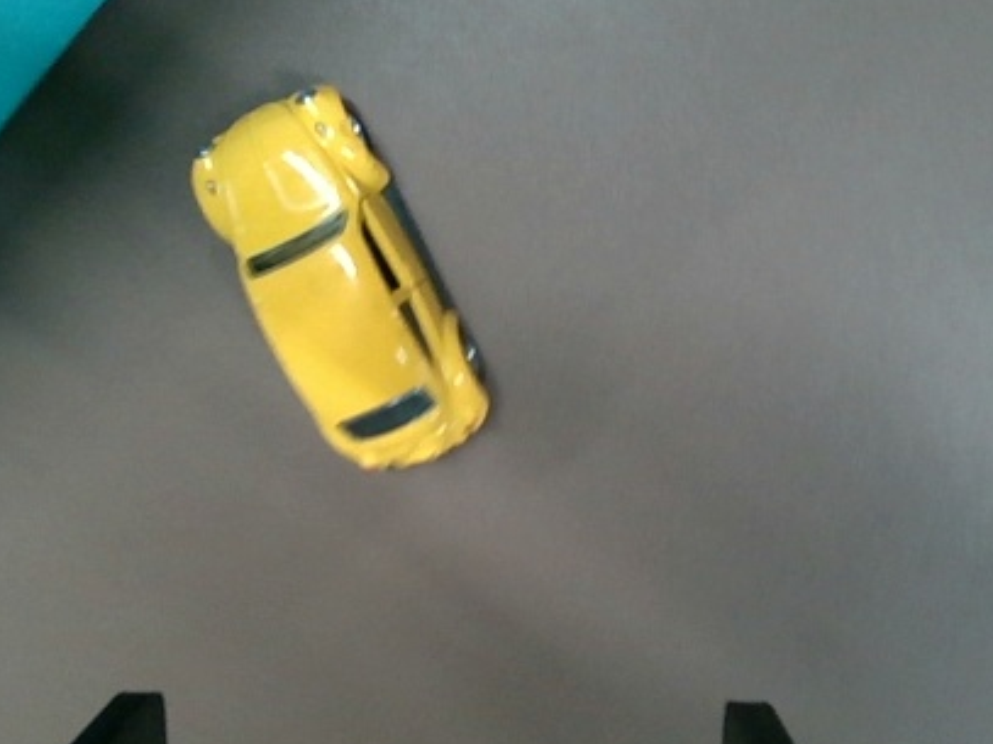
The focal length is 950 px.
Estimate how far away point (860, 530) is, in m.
0.280
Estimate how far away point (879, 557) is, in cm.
28.2
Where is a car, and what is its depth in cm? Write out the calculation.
Pixel: (345, 284)
Endpoints: (254, 109), (429, 458)
Apparent size = √((429 - 254)² + (458 - 109)²) = 390 px
Real size ≈ 10.5 cm
Distance = focal length · real size / apparent size = 950 · 10.5 / 390 = 25.6 cm
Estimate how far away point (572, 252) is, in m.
0.265
